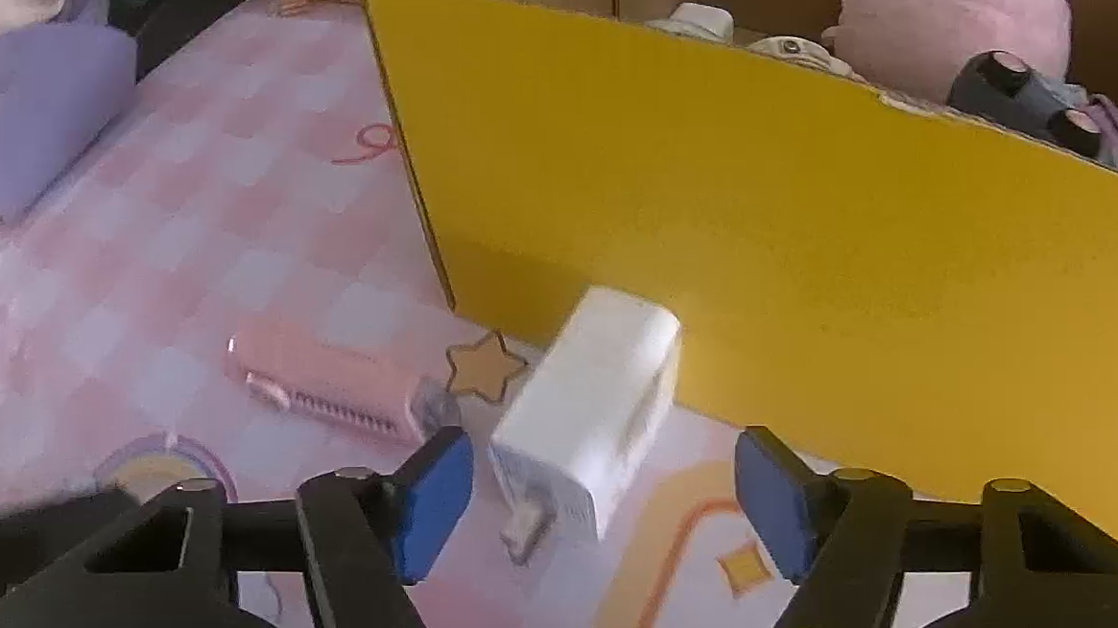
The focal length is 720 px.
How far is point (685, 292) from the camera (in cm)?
16.6
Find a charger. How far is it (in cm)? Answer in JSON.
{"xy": [594, 401], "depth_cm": 16.0}
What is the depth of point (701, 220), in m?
0.146
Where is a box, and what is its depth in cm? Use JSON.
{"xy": [815, 247], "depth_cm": 13.6}
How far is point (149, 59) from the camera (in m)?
0.360
